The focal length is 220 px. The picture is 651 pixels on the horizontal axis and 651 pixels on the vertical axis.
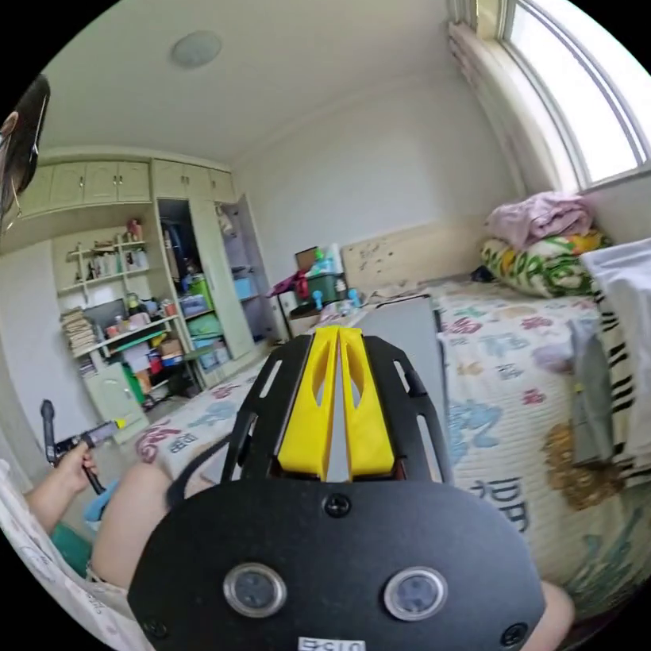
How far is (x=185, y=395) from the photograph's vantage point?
278.5 cm

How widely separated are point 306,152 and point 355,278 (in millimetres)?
2207

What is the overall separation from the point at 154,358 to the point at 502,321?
12.703 ft

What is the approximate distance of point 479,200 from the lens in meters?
2.186

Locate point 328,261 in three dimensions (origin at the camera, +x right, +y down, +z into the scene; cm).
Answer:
(3.1, -88.2, 305.0)

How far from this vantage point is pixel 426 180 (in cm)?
242.2

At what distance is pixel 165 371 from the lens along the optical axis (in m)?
2.857

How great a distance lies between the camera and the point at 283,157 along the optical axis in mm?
3136

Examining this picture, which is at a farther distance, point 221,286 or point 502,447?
point 221,286

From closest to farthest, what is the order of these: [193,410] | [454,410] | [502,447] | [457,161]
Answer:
1. [502,447]
2. [454,410]
3. [193,410]
4. [457,161]

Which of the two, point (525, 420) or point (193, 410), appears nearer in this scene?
point (525, 420)

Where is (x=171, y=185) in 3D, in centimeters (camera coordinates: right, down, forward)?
(-238.7, -213.8, 262.1)

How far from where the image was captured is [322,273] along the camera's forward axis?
2942mm

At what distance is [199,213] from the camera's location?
10.172 feet

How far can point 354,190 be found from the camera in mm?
2861

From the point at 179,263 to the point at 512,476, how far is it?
12.812ft

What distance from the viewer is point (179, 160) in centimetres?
263.0

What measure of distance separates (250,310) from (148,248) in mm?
2080

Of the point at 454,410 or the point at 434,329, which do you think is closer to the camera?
the point at 454,410

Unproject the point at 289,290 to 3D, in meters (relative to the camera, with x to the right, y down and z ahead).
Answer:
(-0.522, -0.507, 3.207)

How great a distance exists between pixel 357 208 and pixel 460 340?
2731mm

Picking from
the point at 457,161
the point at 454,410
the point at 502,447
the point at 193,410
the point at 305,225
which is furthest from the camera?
the point at 305,225

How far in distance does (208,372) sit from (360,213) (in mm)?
3200
